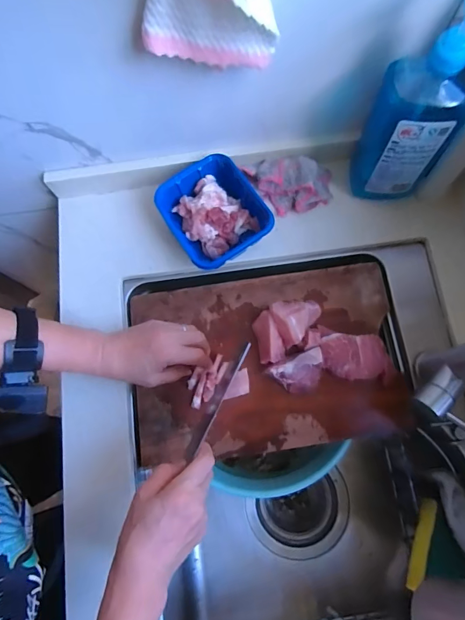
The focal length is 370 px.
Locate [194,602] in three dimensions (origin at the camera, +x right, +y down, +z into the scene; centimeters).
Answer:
(-6.2, 48.3, 60.5)

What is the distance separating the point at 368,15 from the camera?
0.386 metres

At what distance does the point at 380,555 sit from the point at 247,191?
676 millimetres

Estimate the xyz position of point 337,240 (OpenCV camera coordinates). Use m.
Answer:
(0.156, -0.103, 0.548)

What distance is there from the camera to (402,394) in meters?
0.495

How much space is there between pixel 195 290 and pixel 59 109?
0.276 meters

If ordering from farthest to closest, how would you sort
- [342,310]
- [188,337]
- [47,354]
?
[342,310] > [188,337] > [47,354]

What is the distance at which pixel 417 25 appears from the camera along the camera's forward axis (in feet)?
1.304

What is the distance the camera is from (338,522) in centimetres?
65.4

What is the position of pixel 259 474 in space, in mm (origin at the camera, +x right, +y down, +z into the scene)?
(45, 265, 592)

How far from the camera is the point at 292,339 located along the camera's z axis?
49.3 centimetres

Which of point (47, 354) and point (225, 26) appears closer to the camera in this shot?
point (225, 26)

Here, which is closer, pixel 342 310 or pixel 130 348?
pixel 130 348

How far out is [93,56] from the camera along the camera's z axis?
397mm

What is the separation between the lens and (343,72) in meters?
0.442

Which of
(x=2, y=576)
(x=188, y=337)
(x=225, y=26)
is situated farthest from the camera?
(x=188, y=337)

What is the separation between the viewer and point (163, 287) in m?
0.556

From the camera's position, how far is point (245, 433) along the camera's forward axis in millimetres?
495

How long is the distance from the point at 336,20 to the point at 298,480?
0.583 meters

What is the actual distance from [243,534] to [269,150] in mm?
638

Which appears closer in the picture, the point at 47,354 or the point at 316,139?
the point at 47,354

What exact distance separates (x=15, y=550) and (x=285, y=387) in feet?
1.083

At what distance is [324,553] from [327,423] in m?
0.299
